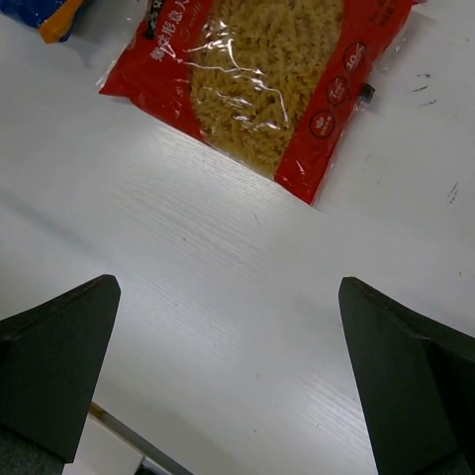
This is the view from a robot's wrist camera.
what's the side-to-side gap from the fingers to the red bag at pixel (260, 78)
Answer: right 1.9 cm
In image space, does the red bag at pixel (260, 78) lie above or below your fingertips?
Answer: above
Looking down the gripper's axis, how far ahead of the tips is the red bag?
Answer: 20.8 cm
